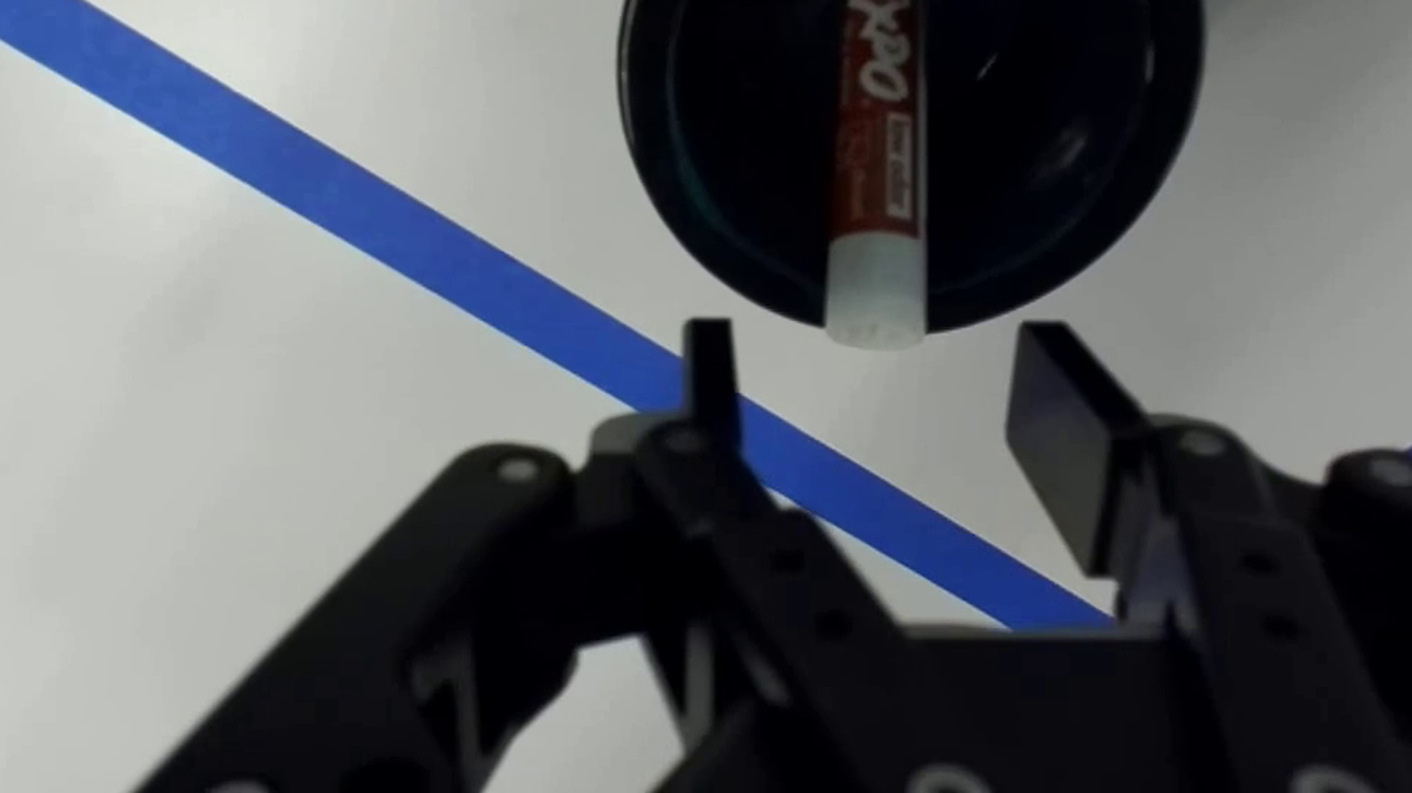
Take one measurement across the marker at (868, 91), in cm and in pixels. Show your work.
True size ~ 1.6 cm
Opposite edges: (838, 91), (923, 91)
Apparent size = 923 - 838 = 85 px
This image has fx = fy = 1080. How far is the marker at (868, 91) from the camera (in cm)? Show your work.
Distance = focal length * true size / apparent size = 1080 * 1.6 / 85 = 20.3 cm
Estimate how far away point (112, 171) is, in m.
0.301
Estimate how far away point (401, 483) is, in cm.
35.0
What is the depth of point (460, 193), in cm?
30.1
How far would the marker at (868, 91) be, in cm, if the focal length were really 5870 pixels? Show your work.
Distance = focal length * true size / apparent size = 5870 * 1.6 / 85 = 110.5 cm
